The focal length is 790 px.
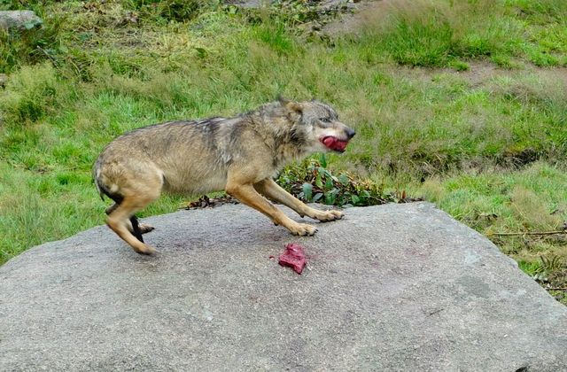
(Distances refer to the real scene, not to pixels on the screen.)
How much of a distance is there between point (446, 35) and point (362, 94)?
9.78 feet

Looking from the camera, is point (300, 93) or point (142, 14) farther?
point (142, 14)

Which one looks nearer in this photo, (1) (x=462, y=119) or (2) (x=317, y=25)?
(1) (x=462, y=119)

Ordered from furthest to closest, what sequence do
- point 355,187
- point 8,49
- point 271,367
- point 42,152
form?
point 8,49
point 42,152
point 355,187
point 271,367

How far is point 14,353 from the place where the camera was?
17.2 feet

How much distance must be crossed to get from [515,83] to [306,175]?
5772 millimetres

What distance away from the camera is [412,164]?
36.6ft

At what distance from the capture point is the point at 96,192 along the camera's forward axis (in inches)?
396

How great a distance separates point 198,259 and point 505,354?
2482 millimetres

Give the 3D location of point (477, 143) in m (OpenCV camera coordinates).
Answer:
(2.85, -0.62, 11.70)

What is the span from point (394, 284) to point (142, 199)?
2121 millimetres

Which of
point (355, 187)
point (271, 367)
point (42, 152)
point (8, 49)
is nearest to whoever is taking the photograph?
point (271, 367)

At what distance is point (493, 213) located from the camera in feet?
30.8

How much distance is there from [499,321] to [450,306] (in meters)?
0.36

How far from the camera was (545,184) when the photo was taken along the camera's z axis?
33.8 feet

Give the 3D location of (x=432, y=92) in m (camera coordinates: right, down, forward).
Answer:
(2.50, -1.56, 13.28)

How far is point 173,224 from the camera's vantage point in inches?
296

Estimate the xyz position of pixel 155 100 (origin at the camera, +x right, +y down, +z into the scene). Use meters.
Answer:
(-2.07, -1.38, 12.84)

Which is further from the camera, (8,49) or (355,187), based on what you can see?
(8,49)

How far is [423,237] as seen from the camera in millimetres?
6855

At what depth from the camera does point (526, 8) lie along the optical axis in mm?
16656

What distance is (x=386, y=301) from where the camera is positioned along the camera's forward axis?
19.6ft

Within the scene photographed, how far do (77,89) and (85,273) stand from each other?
288 inches
